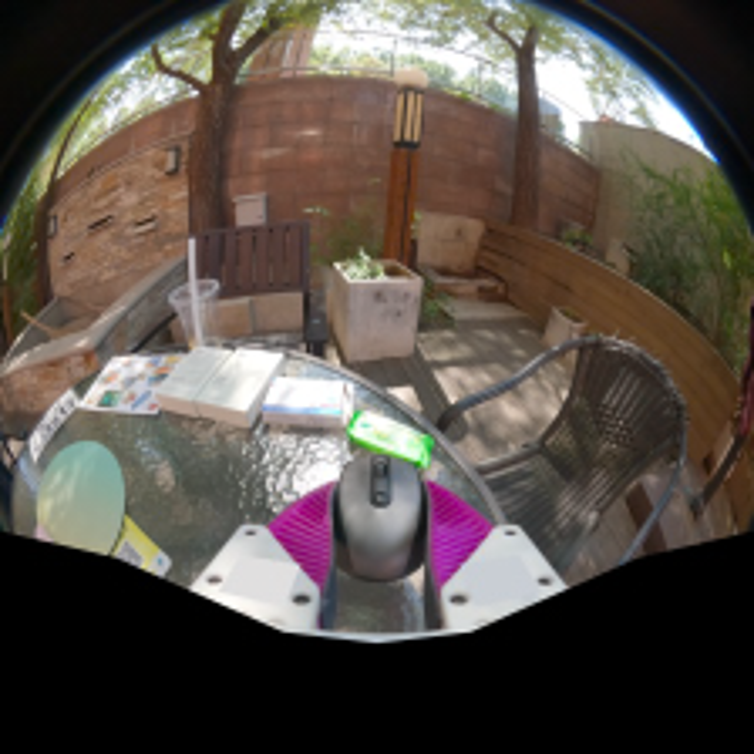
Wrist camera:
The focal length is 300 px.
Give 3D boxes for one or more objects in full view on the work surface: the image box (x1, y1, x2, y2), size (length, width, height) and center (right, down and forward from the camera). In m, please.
1. bright green packet: [347, 411, 434, 468]; [0.094, 0.040, 0.018]; [0.013, 0.070, 0.313] m
2. blue and white book: [263, 377, 353, 427]; [0.104, 0.064, 0.020]; [-0.082, 0.033, 0.351] m

